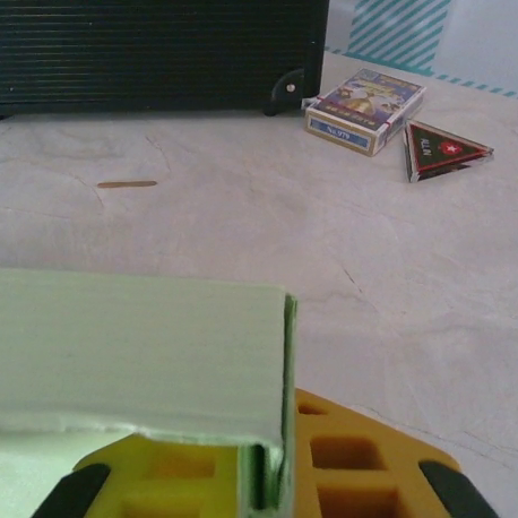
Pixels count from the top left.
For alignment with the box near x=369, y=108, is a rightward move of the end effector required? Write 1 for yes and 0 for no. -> 1
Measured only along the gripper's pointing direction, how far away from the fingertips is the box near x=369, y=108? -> 27.7 centimetres
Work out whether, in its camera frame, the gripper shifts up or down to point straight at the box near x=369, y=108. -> up
